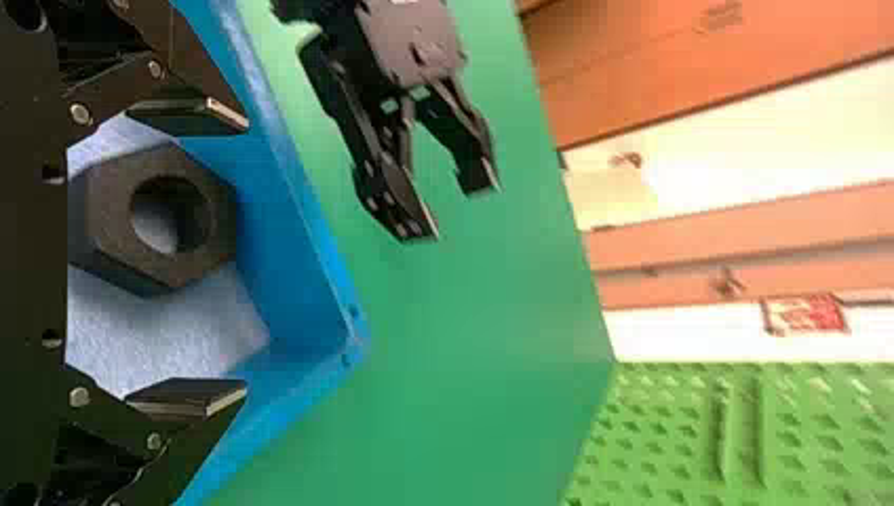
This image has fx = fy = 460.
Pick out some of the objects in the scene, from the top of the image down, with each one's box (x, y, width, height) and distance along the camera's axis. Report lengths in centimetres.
- green textured mat: [211, 0, 403, 506], 63.7 cm
- orange wooden drawer: [525, 0, 369, 148], 246.7 cm
- black hex nut: [67, 143, 169, 154], 25.3 cm
- orange wooden drawer: [586, 181, 308, 91], 161.1 cm
- orange wooden drawer: [595, 240, 299, 70], 135.0 cm
- green textured mat: [565, 365, 329, 141], 81.2 cm

